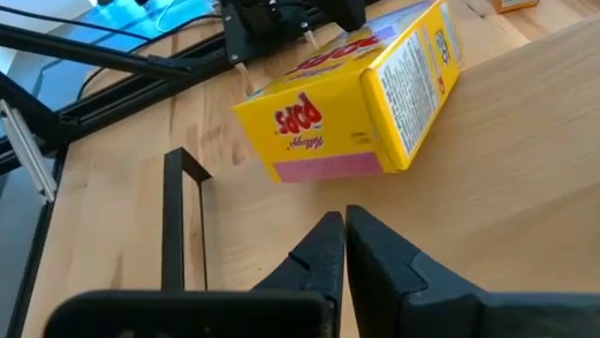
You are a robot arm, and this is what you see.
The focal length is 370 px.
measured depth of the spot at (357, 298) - 86 millimeters.
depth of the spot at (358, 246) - 82 millimeters.
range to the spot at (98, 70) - 673 millimeters.
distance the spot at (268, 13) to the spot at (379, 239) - 488 millimeters.
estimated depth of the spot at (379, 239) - 81 millimeters.
